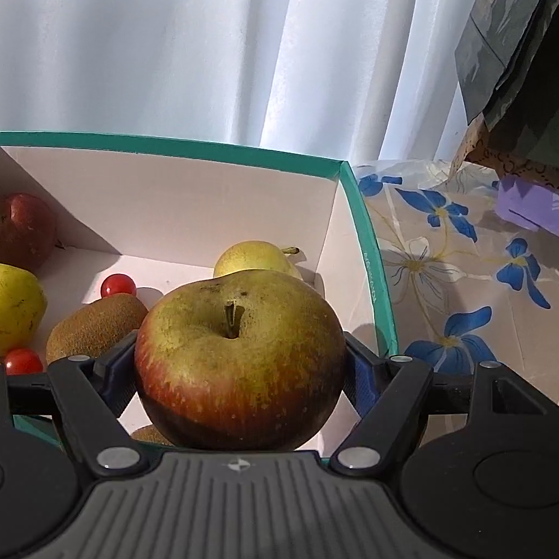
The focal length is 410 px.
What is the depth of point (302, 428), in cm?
9.8
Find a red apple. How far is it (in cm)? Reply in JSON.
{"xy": [13, 231], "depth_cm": 26.9}
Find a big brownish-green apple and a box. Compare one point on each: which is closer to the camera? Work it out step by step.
Big brownish-green apple: at (241, 357), depth ≈ 9.9 cm
Box: at (150, 209), depth ≈ 30.4 cm
Depths: 9.9 < 30.4
Answer: big brownish-green apple
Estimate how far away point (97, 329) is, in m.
0.224
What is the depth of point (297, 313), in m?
0.109
